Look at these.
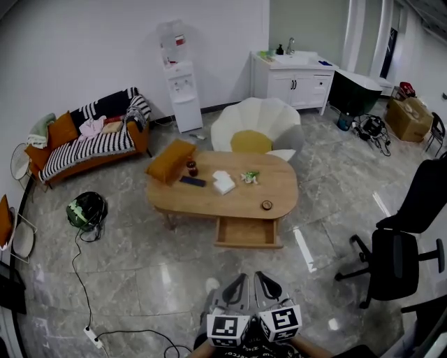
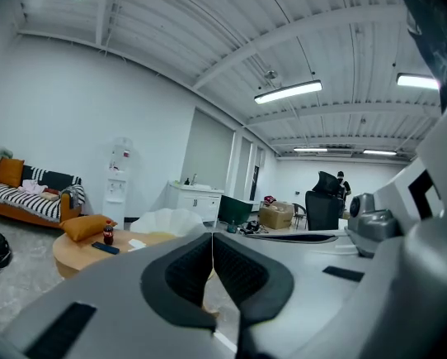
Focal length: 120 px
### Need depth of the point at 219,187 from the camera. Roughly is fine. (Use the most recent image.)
11 feet

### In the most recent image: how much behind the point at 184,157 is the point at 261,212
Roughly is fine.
3 feet

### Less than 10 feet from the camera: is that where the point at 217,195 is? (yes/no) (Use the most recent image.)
Yes

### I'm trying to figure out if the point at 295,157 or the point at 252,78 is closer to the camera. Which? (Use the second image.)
The point at 252,78

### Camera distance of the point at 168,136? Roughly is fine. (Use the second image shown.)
7 feet

